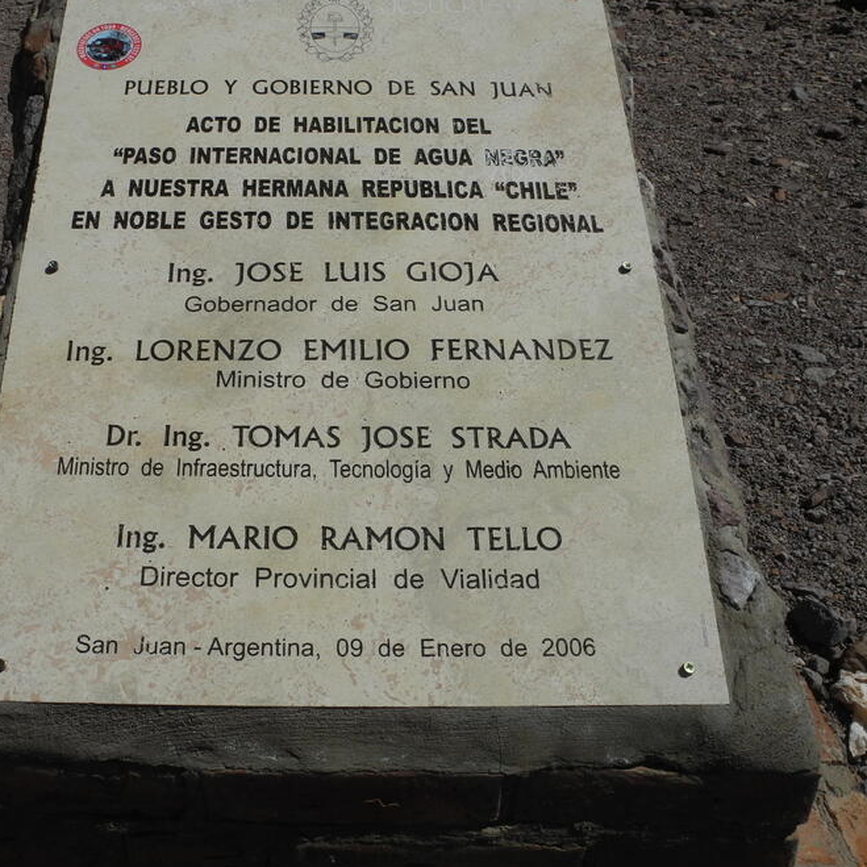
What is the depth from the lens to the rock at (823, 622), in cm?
195.4
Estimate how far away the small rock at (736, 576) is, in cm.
104.7
